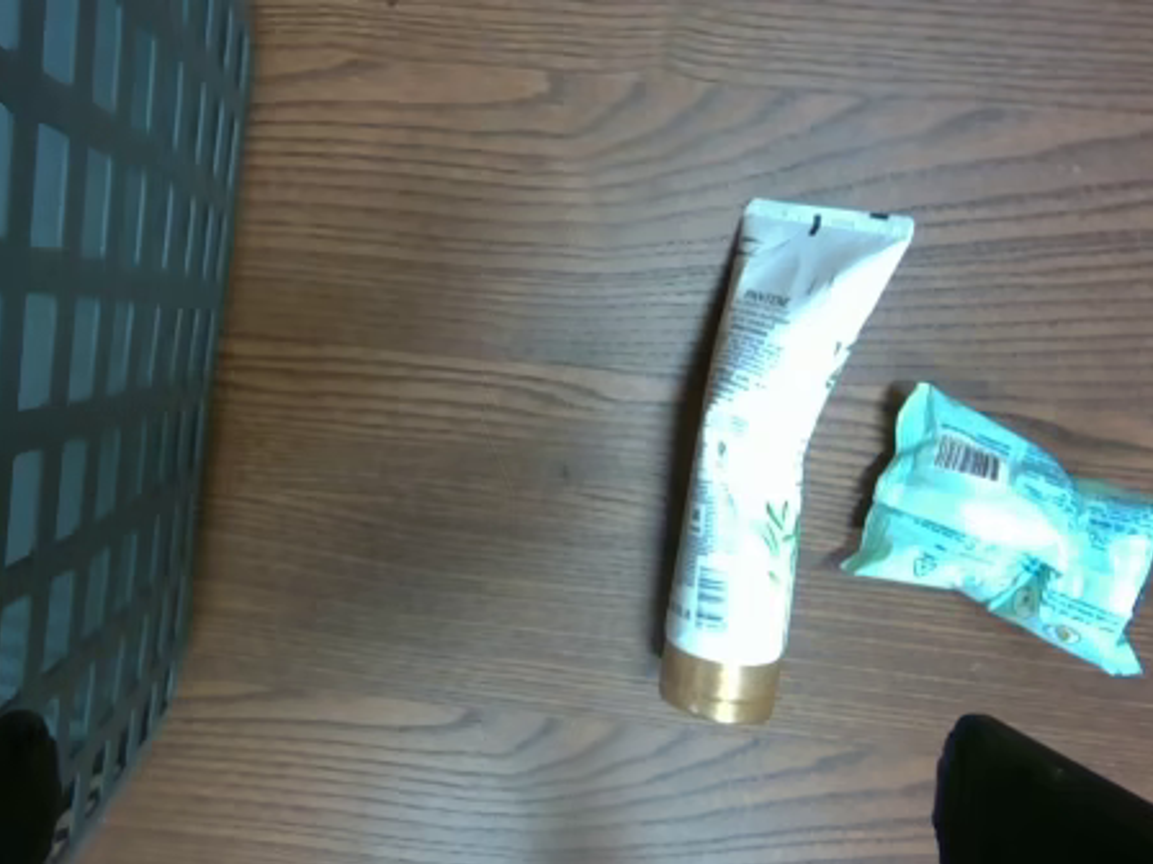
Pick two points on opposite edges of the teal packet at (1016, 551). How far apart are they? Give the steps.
True size ≈ 6.5 cm
Edge pixels: (993, 612), (1052, 461)
Size in pixels = √((1052 - 993)² + (612 - 461)²) = 162 px
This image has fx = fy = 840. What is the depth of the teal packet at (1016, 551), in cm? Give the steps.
Distance = focal length × true size / size in pixels = 840 × 6.5 / 162 = 33.7 cm
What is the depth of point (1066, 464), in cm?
36.0
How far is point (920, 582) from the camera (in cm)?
33.9
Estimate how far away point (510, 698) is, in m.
0.389
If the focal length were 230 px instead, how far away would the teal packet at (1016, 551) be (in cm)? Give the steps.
Distance = focal length × true size / size in pixels = 230 × 6.5 / 162 = 9.2 cm
